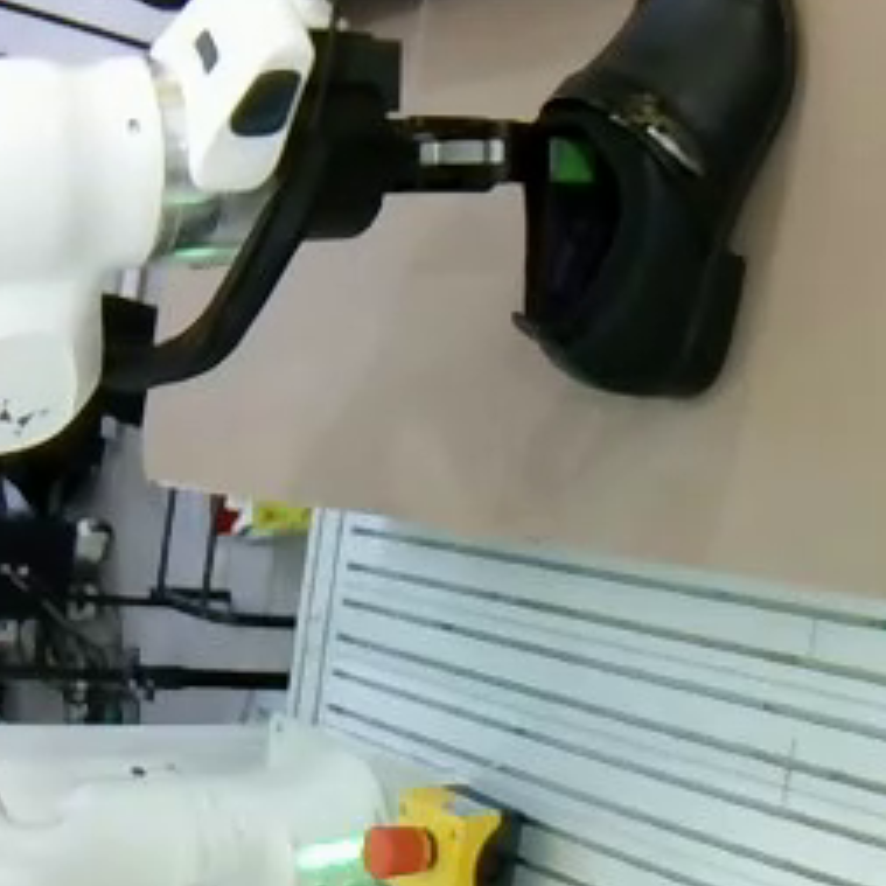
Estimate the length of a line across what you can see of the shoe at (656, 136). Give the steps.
Real span ≈ 10.4 cm
Edge pixels: (547, 109), (760, 163)
Span in the image = √((760 − 547)² + (163 − 109)²) = 220 px
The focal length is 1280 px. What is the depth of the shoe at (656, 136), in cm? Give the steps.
Distance from the camera = focal length × real span / span in the image = 1280 × 10.4 / 220 = 60.5 cm
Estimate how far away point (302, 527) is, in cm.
220.4
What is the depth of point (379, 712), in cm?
100.4
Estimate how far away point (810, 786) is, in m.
0.737
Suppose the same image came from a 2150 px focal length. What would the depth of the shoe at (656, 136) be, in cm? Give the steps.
Distance from the camera = focal length × real span / span in the image = 2150 × 10.4 / 220 = 101.6 cm
